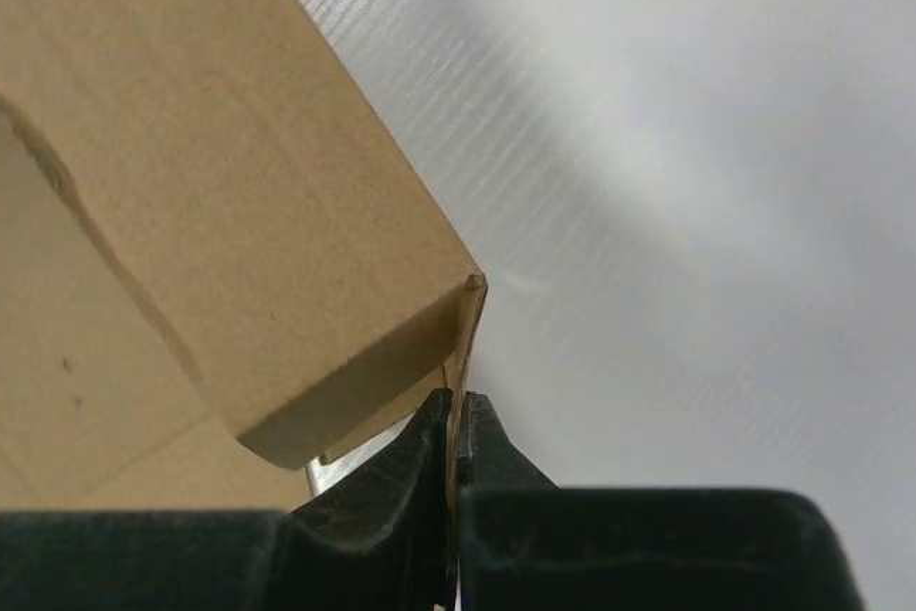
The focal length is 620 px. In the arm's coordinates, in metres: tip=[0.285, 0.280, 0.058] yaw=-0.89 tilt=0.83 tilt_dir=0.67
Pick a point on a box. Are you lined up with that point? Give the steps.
Box: pixel (177, 278)
Going straight down, the gripper lands at: (463, 380)
Offset right in the image ~ -0.049 m
Offset up in the image ~ 0.028 m
Image right, in the arm's axes = (cos(yaw), sin(yaw)) = (cos(-0.89), sin(-0.89)) = (0.629, -0.777)
Image up, in the arm's axes = (-sin(yaw), cos(yaw)) = (0.777, 0.629)
Move = offset right * image right + offset up * image up = -0.049 * (0.629, -0.777) + 0.028 * (0.777, 0.629) = (-0.009, 0.056) m
Goal = tip + move = (0.285, 0.280) + (-0.009, 0.056) = (0.276, 0.336) m
Distance to move = sqrt((-0.009)**2 + 0.056**2) = 0.057 m
Lined up (within 0.02 m)? 0.057 >= 0.02, so no
